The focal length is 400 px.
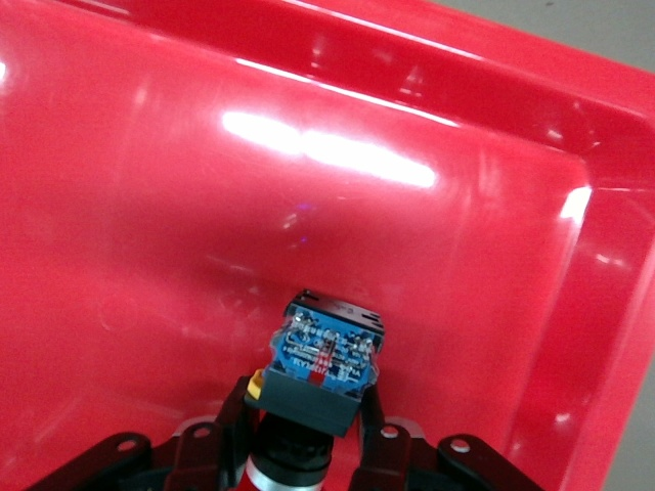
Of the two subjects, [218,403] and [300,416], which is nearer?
[300,416]

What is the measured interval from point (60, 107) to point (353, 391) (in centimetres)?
14.6

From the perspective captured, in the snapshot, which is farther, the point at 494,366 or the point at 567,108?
the point at 494,366

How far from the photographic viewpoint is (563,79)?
12.3 cm

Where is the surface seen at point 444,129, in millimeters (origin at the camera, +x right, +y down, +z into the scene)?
(44, -47, 152)

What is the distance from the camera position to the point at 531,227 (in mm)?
160

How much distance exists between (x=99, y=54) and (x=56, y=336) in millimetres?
109

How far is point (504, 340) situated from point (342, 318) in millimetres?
78

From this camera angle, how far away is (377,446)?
109 millimetres

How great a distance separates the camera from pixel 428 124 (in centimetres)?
15.2

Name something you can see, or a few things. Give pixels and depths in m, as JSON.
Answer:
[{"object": "red tray", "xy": [572, 307], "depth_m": 0.160}]

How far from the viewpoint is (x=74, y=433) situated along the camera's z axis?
163 millimetres

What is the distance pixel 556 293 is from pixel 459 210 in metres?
0.055

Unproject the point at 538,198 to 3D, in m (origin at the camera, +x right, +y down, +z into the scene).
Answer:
(0.083, -0.020, 0.158)

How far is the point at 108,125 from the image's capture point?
0.479 ft

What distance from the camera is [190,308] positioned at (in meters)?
0.158

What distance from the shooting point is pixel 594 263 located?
0.155 m
